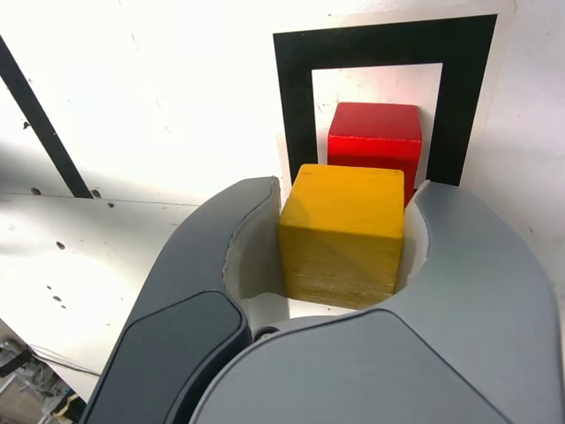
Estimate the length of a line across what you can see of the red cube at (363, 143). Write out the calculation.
Real size ≈ 3.9 cm
Edge pixels: (327, 135), (419, 156)
Size in the image = √((419 − 327)² + (156 − 135)²) = 94 px
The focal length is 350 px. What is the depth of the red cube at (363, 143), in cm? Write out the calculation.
Distance from the camera = focal length × real size ÷ size in the image = 350 × 3.9 ÷ 94 = 14.5 cm
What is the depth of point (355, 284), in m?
0.117
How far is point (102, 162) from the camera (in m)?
0.252
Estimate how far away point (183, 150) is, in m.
0.227
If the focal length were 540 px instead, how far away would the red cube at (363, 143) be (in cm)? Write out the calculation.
Distance from the camera = focal length × real size ÷ size in the image = 540 × 3.9 ÷ 94 = 22.4 cm
